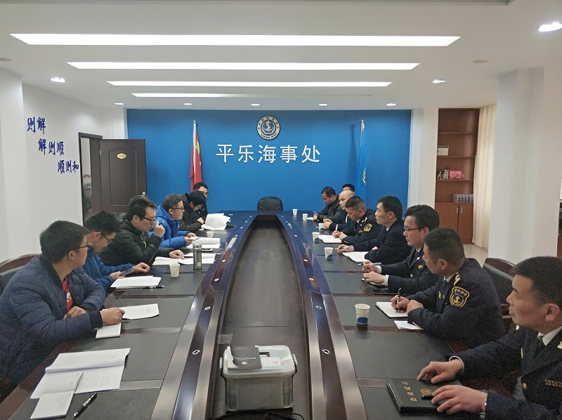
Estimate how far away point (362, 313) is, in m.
2.189
